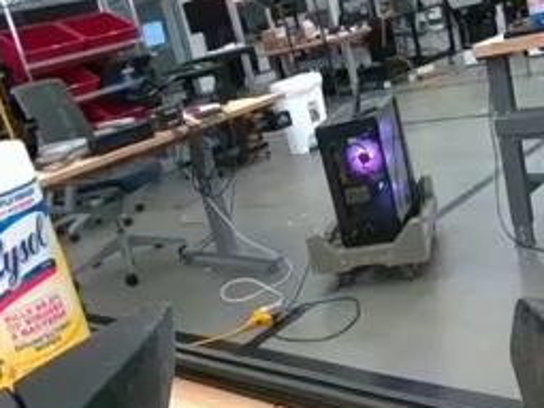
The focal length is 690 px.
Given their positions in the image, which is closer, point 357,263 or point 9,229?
point 9,229

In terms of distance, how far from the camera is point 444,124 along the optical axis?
4.768 m

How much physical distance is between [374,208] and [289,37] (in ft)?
7.722

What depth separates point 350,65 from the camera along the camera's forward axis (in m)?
4.730

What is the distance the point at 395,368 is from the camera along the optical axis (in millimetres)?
2030

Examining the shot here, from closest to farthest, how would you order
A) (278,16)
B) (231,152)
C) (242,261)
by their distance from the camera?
1. (242,261)
2. (231,152)
3. (278,16)

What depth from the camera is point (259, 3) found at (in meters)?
4.645

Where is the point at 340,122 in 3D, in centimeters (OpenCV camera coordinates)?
(24.6, -29.2, 251.4)

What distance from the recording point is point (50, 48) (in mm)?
4695

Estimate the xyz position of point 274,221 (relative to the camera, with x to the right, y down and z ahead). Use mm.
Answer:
(12, 89, 3614)

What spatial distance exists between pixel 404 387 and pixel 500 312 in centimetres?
186.6

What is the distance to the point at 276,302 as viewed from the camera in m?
2.686

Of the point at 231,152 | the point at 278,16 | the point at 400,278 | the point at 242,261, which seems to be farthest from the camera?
the point at 278,16

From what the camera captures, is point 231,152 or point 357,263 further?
point 231,152

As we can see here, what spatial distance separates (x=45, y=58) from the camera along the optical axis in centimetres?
465.4

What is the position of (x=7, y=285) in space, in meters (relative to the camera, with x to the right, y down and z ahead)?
(-0.197, 0.061, 0.519)

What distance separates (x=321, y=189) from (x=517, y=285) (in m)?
1.764

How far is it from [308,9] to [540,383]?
4.871 meters

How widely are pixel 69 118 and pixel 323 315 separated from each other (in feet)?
5.758

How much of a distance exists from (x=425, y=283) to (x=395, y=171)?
1.396 ft

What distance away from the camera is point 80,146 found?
262.5 cm

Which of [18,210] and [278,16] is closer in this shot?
[18,210]

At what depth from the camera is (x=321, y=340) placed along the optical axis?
2.309m
